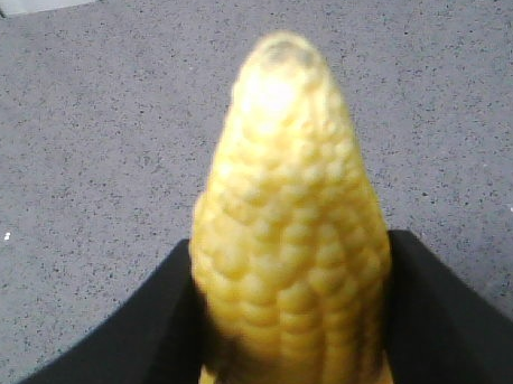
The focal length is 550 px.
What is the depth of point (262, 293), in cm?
9.2
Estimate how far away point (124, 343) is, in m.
0.08
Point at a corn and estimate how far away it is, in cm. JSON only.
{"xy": [290, 244], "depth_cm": 8.9}
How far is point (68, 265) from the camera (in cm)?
47.3
